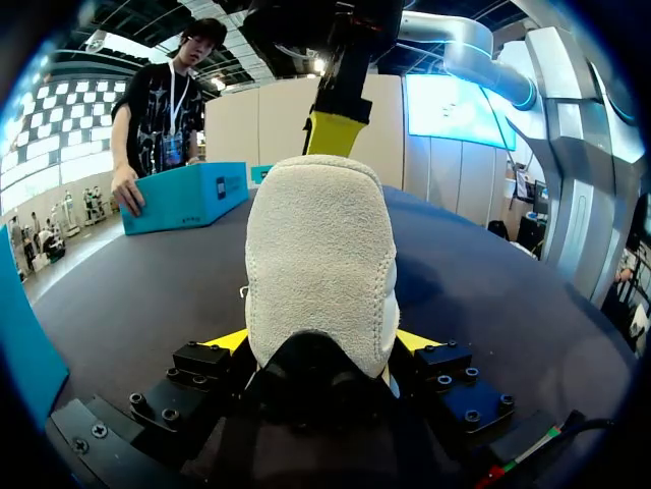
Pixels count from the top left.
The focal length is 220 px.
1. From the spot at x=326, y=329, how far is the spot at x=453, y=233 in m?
About 0.400 metres apart.
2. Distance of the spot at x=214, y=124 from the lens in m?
Depth: 2.112 metres.
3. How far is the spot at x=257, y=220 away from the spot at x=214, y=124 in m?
They're about 2.893 metres apart.
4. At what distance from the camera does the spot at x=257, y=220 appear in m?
About 0.076 metres from the camera.
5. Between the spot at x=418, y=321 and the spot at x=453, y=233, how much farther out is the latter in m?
Roughly 0.209 metres.
